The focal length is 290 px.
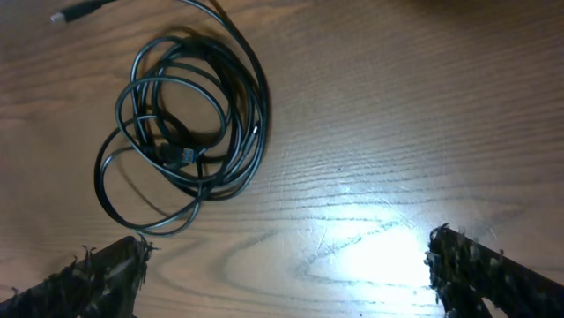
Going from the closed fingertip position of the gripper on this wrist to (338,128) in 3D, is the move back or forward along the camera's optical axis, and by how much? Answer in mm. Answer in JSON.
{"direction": "forward", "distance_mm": 133}

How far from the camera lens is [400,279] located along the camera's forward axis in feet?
0.80

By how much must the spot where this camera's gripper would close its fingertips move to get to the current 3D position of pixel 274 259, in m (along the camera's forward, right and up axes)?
(0.187, -0.005, -0.065)

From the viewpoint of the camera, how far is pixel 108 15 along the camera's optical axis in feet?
0.88

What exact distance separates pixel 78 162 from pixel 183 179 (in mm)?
162

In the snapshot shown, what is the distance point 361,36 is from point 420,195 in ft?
0.42

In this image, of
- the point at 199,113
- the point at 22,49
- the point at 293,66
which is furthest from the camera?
the point at 22,49

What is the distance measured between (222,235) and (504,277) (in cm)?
26.2

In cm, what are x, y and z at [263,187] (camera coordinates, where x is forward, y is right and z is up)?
(26.4, -1.4, -2.8)

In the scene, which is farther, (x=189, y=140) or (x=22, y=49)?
(x=22, y=49)

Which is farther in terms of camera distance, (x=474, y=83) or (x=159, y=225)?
(x=159, y=225)

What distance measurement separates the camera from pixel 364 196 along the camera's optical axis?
236 millimetres

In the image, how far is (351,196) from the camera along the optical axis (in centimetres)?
23.9

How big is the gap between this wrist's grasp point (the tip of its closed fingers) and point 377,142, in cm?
15.4

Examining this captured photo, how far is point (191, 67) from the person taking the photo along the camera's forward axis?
243mm

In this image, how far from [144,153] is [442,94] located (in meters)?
0.26

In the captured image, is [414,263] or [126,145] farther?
[126,145]

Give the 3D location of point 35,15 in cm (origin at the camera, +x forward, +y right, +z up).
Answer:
(29.9, -25.7, 14.9)

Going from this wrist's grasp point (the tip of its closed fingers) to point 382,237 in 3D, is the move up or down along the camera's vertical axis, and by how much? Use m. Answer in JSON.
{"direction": "down", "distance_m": 0.032}

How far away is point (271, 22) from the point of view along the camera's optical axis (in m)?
0.22

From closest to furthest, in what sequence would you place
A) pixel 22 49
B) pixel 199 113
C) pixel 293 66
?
pixel 293 66 < pixel 199 113 < pixel 22 49

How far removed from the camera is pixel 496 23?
0.18 meters

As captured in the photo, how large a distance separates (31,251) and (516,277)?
56.6cm

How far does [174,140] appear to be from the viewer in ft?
0.91

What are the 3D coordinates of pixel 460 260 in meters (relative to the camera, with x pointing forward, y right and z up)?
(0.078, 0.050, -0.028)

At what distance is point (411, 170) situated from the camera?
21.8 cm

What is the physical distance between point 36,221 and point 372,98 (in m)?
0.47
